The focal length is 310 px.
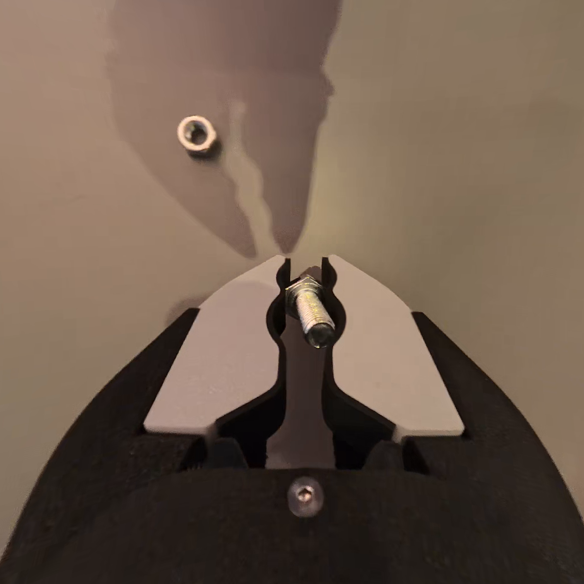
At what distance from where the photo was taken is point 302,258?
6.48 inches

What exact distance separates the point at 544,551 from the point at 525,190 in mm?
184

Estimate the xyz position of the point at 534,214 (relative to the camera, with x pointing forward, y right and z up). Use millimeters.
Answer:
(171, 141, 46)

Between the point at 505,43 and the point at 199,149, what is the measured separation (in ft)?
0.586

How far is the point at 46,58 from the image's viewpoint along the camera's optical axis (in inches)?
5.82

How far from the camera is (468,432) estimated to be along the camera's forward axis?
0.063 meters

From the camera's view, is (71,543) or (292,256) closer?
(71,543)

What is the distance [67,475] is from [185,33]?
0.605 feet

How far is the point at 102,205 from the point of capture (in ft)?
0.511

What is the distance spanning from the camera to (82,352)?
0.161 meters

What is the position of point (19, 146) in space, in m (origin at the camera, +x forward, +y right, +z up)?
(0.151, -0.127, 0.069)

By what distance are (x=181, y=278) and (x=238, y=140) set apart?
0.249ft

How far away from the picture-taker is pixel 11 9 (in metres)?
0.145

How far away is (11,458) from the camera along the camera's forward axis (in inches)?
6.42

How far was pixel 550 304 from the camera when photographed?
6.96 inches

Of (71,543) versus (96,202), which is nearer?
(71,543)

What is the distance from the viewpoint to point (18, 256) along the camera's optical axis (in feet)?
0.509

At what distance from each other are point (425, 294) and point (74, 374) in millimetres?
186

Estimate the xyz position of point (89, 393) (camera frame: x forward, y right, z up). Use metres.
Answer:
(0.163, -0.099, -0.049)

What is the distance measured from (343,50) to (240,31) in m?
0.053

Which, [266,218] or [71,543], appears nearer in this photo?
[71,543]
